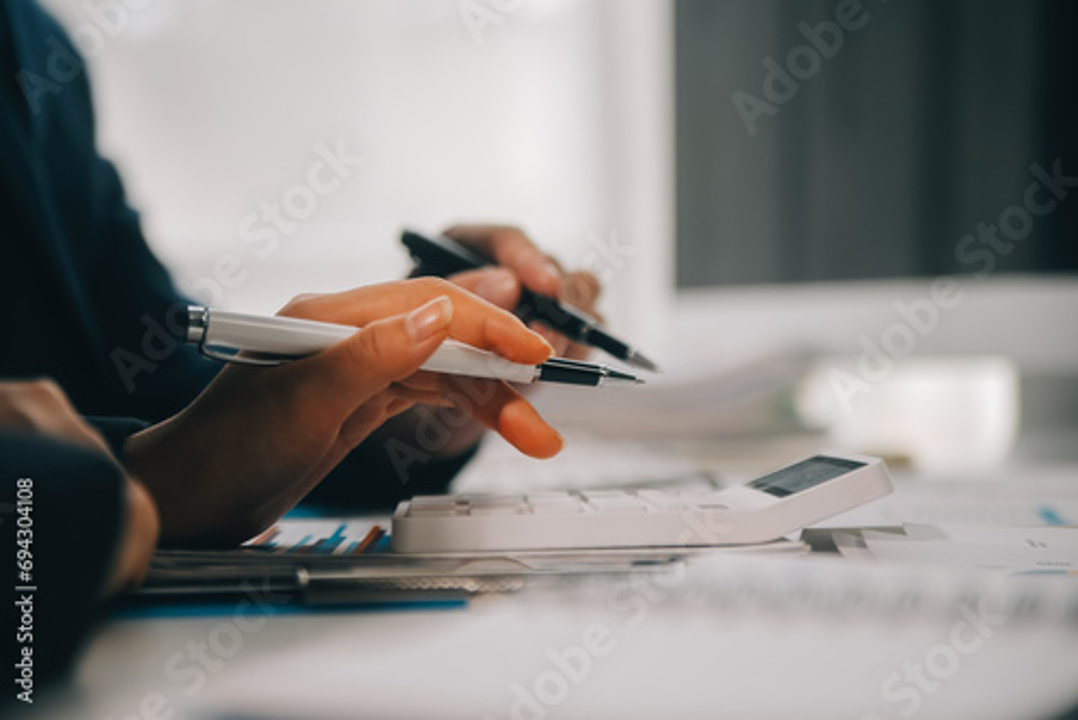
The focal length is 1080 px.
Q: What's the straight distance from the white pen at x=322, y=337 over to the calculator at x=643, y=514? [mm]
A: 102 millimetres.
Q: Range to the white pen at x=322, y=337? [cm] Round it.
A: 30 centimetres.
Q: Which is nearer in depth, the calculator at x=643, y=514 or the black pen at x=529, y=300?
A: The calculator.
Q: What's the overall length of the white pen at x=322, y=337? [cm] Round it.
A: 12 centimetres.
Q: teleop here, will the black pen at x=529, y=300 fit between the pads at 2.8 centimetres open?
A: Yes.
